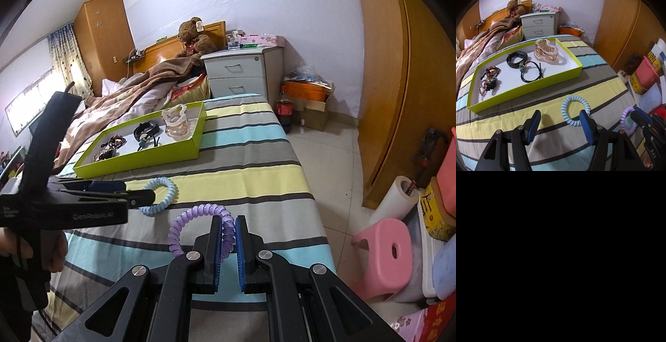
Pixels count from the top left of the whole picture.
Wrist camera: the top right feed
Estimate depth: point 551,95.
a. 8.2 centimetres
b. 15.1 centimetres
c. 28.0 centimetres
b.
quick q: the lime-green tray near 529,86 farther from cam than the teal bead near 522,69?
a. Yes
b. No
b.
Which is at a greater distance from the camera, the white nightstand near 539,27 or point 503,64?
a. point 503,64
b. the white nightstand near 539,27
b.
Checking: how far is point 568,109 from my camera right now?
a. 14.0 centimetres
b. 24.0 centimetres
c. 41.2 centimetres
a.
